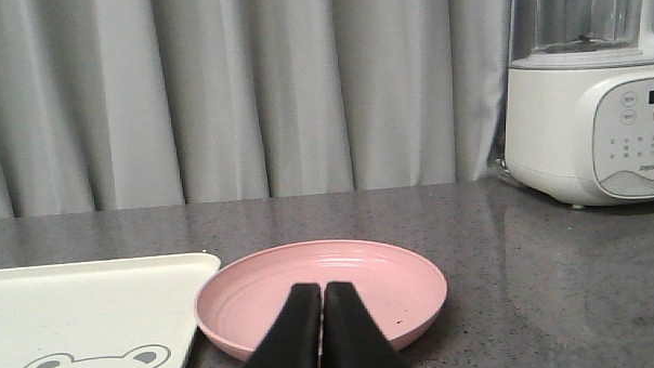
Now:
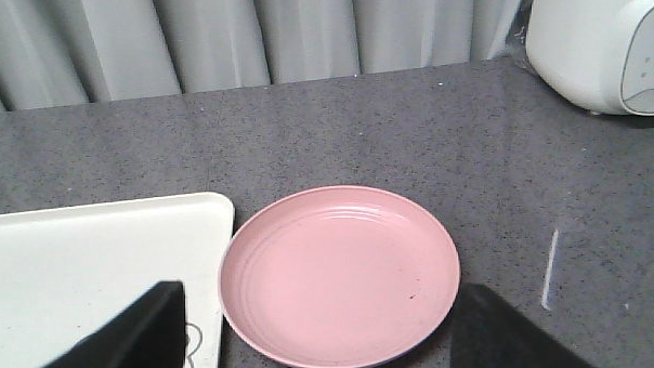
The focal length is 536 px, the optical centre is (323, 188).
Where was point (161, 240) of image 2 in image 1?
[143, 289]
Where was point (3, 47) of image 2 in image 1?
[27, 157]
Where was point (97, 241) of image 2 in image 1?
[77, 291]
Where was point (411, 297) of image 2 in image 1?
[398, 322]
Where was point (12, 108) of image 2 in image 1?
[21, 215]
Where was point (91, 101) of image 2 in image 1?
[98, 210]
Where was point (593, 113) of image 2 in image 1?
[576, 206]
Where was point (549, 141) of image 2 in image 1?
[535, 224]
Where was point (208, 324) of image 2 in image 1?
[178, 346]
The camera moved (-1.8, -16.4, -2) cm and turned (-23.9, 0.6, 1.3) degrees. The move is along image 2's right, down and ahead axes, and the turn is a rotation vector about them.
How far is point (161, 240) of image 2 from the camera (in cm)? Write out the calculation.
Match in image 1: (143, 289)
Lens distortion: small
Corrected for the turn = (143, 289) rotated by (23.9, -0.6, -1.3) degrees = (135, 66)
Disparity in y = 66 − 240 = -174 px
Pixels from centre = 66 − 188 = -122 px
Depth = (focal length × move down − pixels from centre × move ahead) / disparity = (536 × (-16.4) − (-122) × (-2)) / (-174) = (-8790.4 − 244) / (-174) = -9034.4 / (-174) = 51.9 cm
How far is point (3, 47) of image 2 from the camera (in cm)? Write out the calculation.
Match in image 1: (27, 157)
Lens distortion: small
Corrected for the turn = (27, 157) rotated by (23.9, -0.6, -1.3) degrees = (-20, -80)
Disparity in y = -80 − 47 = -127 px
Pixels from centre = -80 − 188 = -268 px
Depth = (focal length × move down − pixels from centre × move ahead) / disparity = (536 × (-16.4) − (-268) × (-2)) / (-127) = (-8790.4 − 536) / (-127) = -9326.4 / (-127) = 73.4 cm
